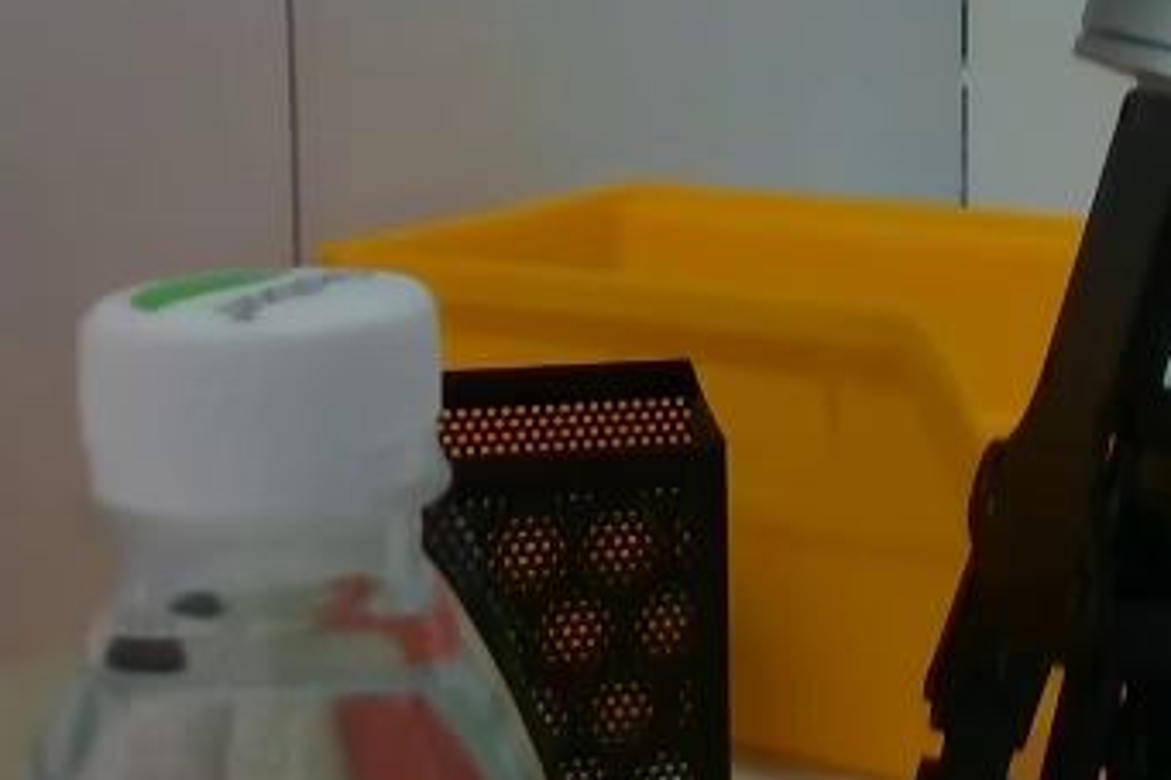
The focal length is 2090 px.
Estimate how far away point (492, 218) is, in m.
0.615
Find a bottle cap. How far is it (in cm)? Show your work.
Location: (248, 393)
Edge pixels: (80, 404), (437, 388)
Apparent size = sqrt((437 - 80)**2 + (404 - 388)**2) = 357 px
True size ~ 3.1 cm
Distance = focal length * true size / apparent size = 2090 * 3.1 / 357 = 18.1 cm
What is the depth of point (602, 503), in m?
0.408
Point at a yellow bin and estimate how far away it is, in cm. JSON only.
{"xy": [867, 335], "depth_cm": 47.8}
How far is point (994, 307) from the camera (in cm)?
60.8
